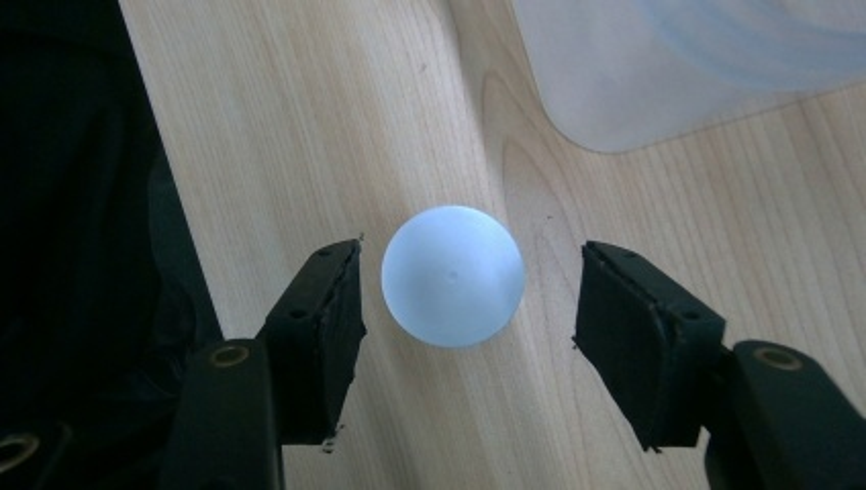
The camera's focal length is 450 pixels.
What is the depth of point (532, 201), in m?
0.18
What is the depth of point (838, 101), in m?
0.17
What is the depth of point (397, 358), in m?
0.18
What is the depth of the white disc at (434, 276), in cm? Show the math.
Physical size ≈ 3.9 cm
Endpoints: (382, 276), (523, 276)
Size in pixels = 523 - 382 = 141 px
Distance = focal length · physical size / size in pixels = 450 · 3.9 / 141 = 12.4 cm
